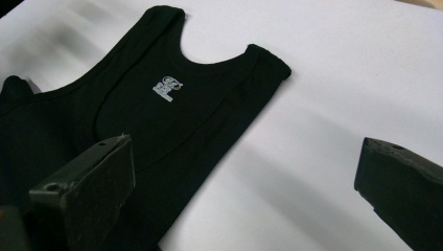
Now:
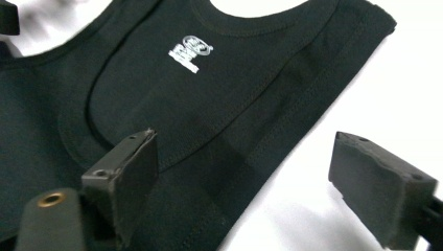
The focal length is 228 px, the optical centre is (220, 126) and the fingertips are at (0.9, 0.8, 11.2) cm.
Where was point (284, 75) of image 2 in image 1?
[225, 103]
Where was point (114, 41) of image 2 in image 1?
[113, 79]
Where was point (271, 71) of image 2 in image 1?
[218, 100]
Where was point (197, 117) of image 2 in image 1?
[171, 131]
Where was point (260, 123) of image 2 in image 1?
[210, 133]
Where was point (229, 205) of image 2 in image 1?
[190, 184]
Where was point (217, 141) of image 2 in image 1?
[184, 146]
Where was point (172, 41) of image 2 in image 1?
[155, 80]
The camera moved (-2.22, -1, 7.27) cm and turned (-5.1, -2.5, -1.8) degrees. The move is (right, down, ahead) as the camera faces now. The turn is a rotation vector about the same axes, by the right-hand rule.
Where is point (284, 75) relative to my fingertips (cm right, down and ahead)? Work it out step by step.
Match in image 1: (225, 103)
Lens distortion: small
Without the rotation = (225, 103) rotated by (5.1, 2.5, 1.8) degrees = (236, 83)
Parallax in x = 236 - 284 = -48 px
Pixels from centre = 236 - 220 = 16 px
Depth = (focal length * move right - pixels from centre * move ahead) / parallax = (228 * (-2.22) - 16 * 7.27) / (-48) = (-506.16 - 116.32) / (-48) = -622.48 / (-48) = 13.0 cm
Right of the camera = (x - centre x) * depth / focal length = (284 - 220) * 13.0 / 228 = 3.6 cm
Down from the camera = (y - centre y) * depth / focal length = (75 - 126) * 13.0 / 228 = -2.9 cm
From the fingertips = (right, down, depth) - fingertips = (3.6, -2.9, 13.0) - (0.9, 0.8, 11.2) = (2.7, -3.7, 1.8) cm
Would the fingertips close on that exact spot? no
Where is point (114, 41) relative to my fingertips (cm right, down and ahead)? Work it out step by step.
Match in image 1: (113, 79)
Lens distortion: small, but the parallax is too slight for a reliable depth
Depth ~ 18.5 cm
Right of the camera = (x - centre x) * depth / focal length = (114 - 220) * 18.5 / 228 = -8.6 cm
Down from the camera = (y - centre y) * depth / focal length = (41 - 126) * 18.5 / 228 = -6.9 cm
From the fingertips = (right, down, depth) - fingertips = (-8.6, -6.9, 18.5) - (0.9, 0.8, 11.2) = (-9.5, -7.7, 7.3) cm
Would the fingertips close on that exact spot? no
